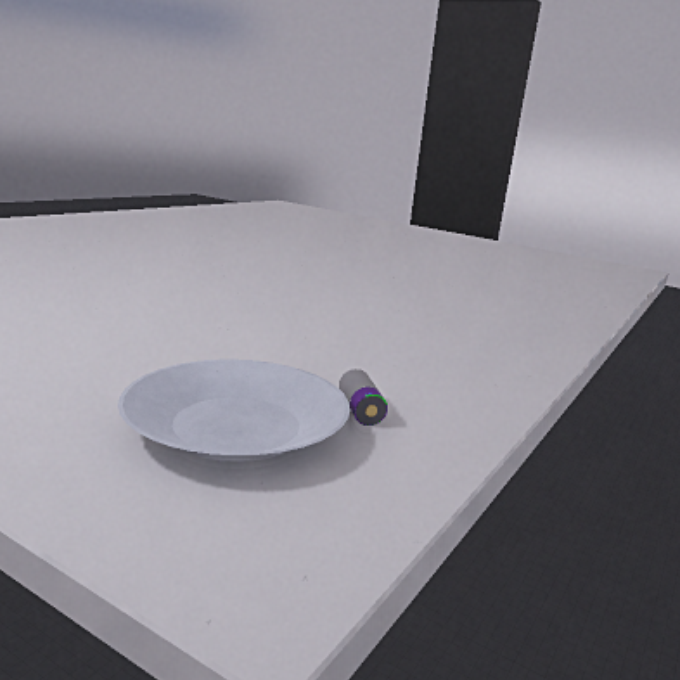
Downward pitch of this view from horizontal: 19 degrees
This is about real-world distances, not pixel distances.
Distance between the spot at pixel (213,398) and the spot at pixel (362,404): 4.5 inches
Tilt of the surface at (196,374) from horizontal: 32 degrees
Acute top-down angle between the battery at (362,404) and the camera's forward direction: 15 degrees
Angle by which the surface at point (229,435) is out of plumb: 90 degrees
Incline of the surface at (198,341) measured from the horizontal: 0 degrees
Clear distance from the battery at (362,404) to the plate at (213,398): 0.3 inches
